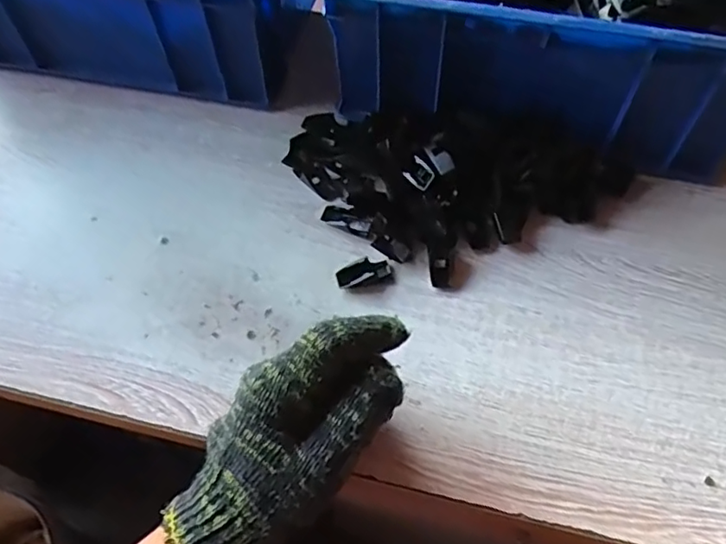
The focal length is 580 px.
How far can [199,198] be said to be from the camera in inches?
19.12

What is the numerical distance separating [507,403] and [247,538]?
18.4cm

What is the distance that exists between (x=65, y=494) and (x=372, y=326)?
1080 millimetres

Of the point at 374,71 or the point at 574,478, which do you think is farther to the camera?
the point at 374,71

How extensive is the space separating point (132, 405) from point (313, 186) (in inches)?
8.62

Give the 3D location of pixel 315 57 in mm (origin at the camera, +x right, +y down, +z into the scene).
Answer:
(-50, -224, 602)

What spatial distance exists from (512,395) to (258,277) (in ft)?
0.664

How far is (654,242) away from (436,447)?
0.242m

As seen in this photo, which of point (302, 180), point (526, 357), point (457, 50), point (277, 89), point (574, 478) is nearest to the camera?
point (574, 478)

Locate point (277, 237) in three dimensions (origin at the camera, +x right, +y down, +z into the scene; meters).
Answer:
(-0.069, -0.028, 0.461)

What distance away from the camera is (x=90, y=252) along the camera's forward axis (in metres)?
0.451

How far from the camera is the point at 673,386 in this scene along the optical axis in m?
0.383

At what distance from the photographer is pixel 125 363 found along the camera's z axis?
1.288 ft

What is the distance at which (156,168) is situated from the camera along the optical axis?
50.5 cm

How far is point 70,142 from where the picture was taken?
51.2 centimetres

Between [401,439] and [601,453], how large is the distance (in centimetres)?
12.5

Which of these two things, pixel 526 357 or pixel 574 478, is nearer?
pixel 574 478

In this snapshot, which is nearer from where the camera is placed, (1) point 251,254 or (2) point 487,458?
(2) point 487,458

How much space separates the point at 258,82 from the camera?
1.687 feet

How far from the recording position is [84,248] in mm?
456

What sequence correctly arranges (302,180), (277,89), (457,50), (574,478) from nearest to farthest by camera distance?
(574,478), (457,50), (302,180), (277,89)

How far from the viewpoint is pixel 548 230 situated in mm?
451

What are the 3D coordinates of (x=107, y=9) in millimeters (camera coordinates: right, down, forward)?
(-221, -228, 500)
